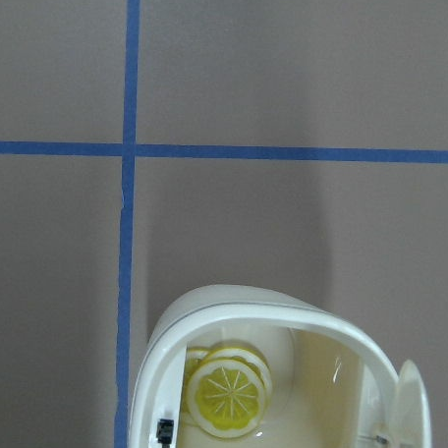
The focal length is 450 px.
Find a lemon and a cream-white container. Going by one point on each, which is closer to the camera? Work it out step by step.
Lemon: pixel (228, 392), depth: about 33.4 cm
Cream-white container: pixel (169, 361), depth: about 22.1 cm
Comparison: 22.1 < 33.4
Answer: cream-white container
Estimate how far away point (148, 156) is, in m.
0.357
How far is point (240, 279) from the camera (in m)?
0.355
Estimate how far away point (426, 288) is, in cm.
35.5
